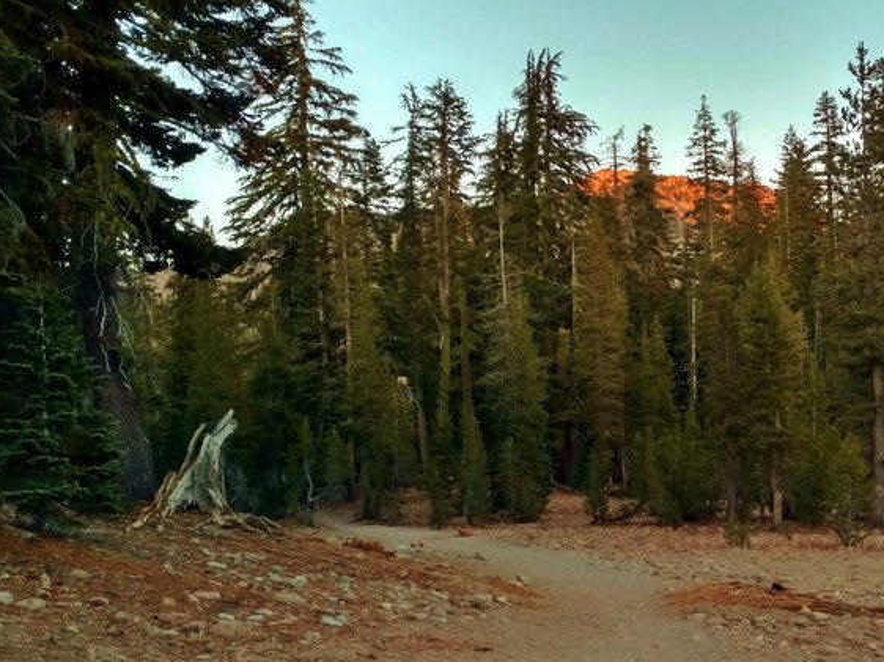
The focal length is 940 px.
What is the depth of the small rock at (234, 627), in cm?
865.2
